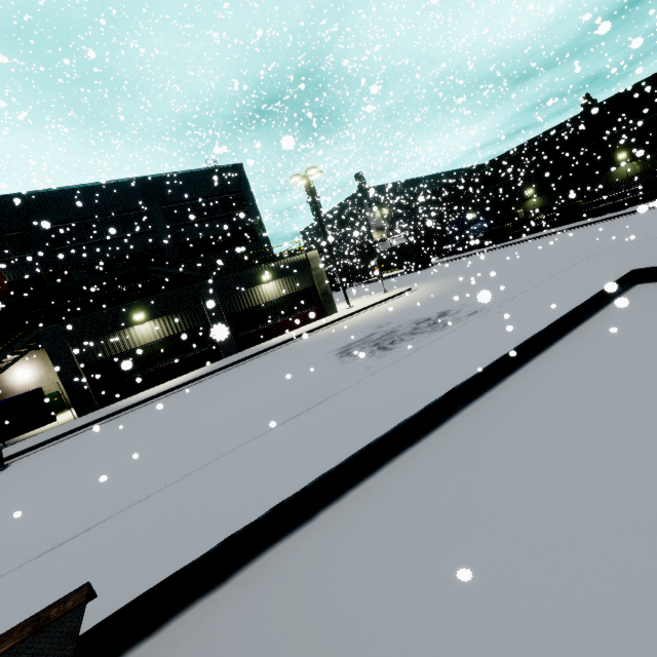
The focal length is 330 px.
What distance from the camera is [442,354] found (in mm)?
7930

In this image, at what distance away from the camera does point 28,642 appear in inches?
79.4

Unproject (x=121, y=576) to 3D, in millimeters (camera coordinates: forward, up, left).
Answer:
(4039, -3048, 2543)

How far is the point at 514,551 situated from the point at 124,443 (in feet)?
37.0

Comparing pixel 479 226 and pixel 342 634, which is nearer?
pixel 342 634

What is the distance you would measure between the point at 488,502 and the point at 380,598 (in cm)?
164

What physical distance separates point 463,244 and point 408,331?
34326 mm

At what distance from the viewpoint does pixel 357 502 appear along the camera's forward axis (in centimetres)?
461

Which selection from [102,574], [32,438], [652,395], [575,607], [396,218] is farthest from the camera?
[396,218]

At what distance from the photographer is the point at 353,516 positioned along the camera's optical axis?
14.3 feet

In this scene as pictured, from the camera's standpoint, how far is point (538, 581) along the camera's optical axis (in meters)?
2.87

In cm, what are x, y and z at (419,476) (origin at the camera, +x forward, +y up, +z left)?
(470, -212, -130)

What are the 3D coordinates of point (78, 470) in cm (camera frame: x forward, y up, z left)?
(952, -412, 725)

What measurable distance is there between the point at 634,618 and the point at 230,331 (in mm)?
20731

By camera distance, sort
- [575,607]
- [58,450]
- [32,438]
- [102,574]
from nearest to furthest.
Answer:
1. [575,607]
2. [102,574]
3. [58,450]
4. [32,438]

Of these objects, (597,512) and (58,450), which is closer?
(597,512)

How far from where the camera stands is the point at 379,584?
10.9ft

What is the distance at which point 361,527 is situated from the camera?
4.15 meters

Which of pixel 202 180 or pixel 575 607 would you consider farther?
pixel 202 180

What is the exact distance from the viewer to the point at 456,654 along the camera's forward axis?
2.58m

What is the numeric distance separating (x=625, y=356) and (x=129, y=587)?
841 centimetres

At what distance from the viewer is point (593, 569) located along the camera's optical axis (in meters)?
2.82

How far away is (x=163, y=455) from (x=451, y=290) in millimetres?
16212
